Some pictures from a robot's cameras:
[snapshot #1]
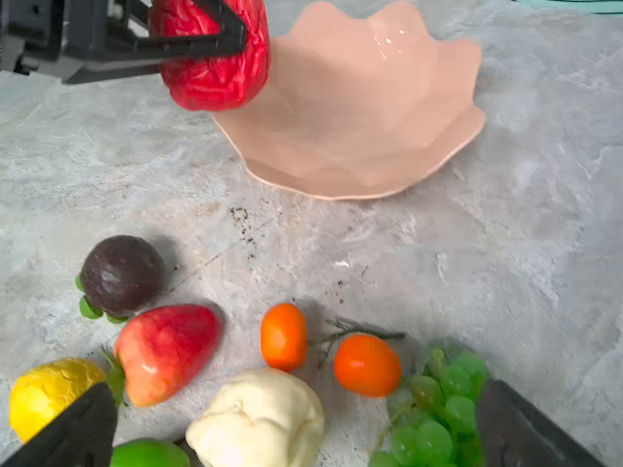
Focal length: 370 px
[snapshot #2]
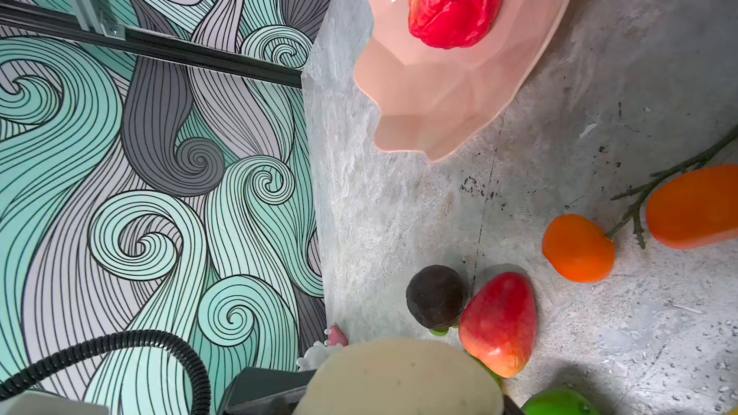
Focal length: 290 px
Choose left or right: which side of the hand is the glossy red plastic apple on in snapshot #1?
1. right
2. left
2.
